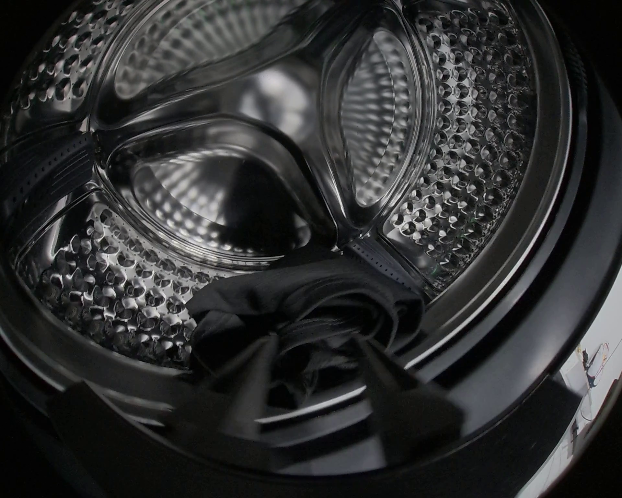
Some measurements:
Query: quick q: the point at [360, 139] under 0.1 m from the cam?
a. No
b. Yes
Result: a.
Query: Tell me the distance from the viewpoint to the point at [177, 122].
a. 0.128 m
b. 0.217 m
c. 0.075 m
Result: a.
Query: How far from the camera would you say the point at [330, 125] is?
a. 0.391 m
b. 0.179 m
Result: b.
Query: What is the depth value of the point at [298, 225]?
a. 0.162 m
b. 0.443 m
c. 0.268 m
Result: c.
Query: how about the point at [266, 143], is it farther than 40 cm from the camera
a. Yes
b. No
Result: b.
